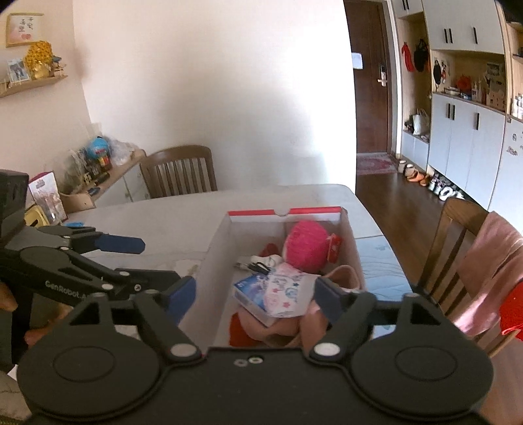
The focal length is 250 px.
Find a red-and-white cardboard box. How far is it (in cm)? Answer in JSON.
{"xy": [244, 233], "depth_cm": 47.3}
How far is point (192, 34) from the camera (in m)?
1.017
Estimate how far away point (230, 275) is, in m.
0.441
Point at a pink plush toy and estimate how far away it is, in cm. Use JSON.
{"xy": [306, 248], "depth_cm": 36.1}
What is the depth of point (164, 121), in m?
1.302
